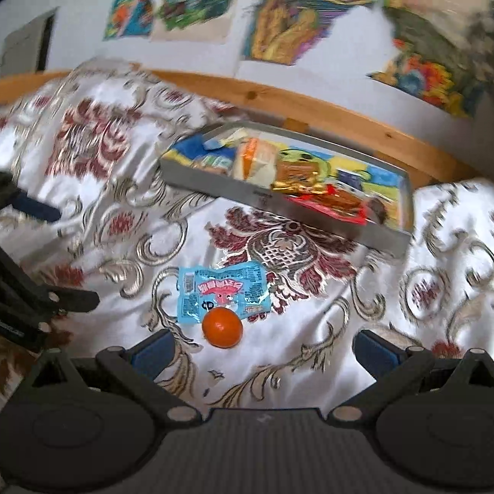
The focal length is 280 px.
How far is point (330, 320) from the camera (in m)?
0.240
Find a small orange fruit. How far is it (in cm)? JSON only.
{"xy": [222, 327], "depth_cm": 22.5}
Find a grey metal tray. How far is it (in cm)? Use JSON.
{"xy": [262, 195], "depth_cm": 32.5}
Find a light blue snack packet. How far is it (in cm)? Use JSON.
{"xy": [223, 291], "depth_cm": 26.8}
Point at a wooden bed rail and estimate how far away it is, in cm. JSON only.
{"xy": [338, 110], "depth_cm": 45.3}
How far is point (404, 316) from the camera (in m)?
0.254
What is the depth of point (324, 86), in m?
0.495
